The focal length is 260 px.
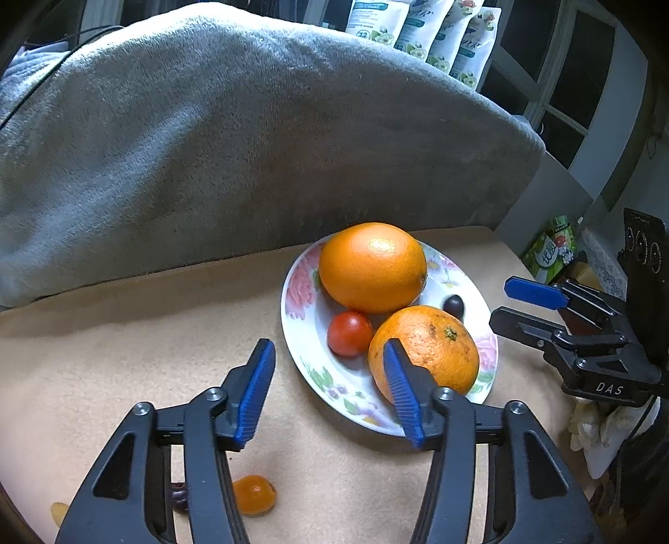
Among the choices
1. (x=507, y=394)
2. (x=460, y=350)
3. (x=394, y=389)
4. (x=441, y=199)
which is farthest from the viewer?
(x=441, y=199)

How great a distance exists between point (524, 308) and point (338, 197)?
0.273 metres

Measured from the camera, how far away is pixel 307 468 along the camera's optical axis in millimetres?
124

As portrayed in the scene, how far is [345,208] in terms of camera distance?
20.8cm

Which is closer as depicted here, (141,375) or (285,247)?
(141,375)

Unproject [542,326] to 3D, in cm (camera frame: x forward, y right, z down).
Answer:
(11.8, 13.3, 3.0)

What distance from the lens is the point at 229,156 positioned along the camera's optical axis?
0.410 feet

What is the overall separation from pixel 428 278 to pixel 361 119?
0.152 meters

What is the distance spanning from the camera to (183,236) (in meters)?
0.147

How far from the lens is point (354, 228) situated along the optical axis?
17.1cm

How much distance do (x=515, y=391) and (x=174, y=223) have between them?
1.025ft

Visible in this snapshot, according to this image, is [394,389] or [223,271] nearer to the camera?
[394,389]

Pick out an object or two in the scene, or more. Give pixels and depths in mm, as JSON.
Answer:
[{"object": "floral plate", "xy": [310, 368], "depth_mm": 141}, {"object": "red tomato", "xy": [348, 333], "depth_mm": 161}, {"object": "dark plum", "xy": [453, 306], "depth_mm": 189}]

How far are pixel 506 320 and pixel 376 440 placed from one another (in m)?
0.114

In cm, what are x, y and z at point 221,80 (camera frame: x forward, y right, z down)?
(9.4, -5.5, -10.1)

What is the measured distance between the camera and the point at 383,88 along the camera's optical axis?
0.446 feet

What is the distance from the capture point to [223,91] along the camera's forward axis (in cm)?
9.8

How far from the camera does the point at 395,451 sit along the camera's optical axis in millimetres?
139
